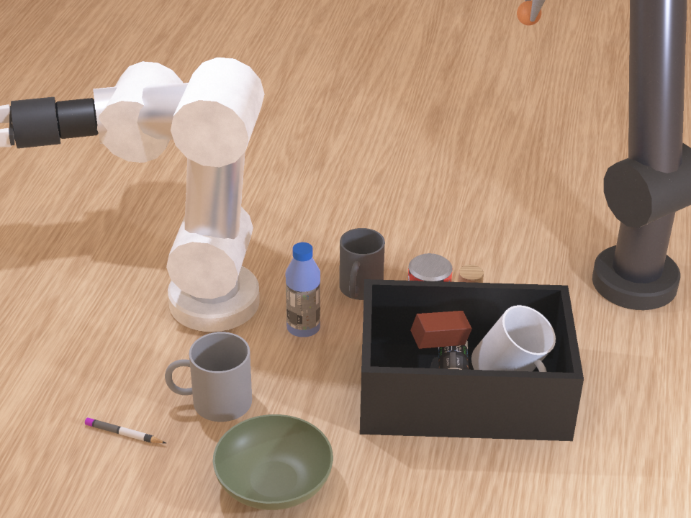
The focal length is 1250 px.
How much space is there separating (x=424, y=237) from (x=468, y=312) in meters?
0.29

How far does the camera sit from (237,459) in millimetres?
1711

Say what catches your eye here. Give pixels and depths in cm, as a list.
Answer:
- bottle [303,292]: 187.3 cm
- mug [524,334]: 183.3 cm

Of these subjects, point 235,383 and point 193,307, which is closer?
point 235,383

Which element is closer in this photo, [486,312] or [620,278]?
[486,312]

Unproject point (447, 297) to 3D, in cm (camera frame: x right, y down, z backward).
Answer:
(15.0, 5.7, -185.3)

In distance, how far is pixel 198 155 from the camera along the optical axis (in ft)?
5.72

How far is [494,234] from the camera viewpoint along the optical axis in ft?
7.03

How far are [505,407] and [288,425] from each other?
0.984 feet

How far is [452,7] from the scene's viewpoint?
2806 millimetres

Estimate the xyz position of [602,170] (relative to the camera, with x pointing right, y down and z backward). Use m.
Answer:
(0.472, -0.162, -2.299)

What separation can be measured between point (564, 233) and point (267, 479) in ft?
2.44

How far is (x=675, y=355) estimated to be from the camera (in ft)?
6.25

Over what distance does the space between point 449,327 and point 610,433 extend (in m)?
0.27

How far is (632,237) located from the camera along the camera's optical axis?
1.94 meters

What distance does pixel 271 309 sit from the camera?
1.98 metres

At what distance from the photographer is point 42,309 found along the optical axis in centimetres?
197.3

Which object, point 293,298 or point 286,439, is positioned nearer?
point 286,439
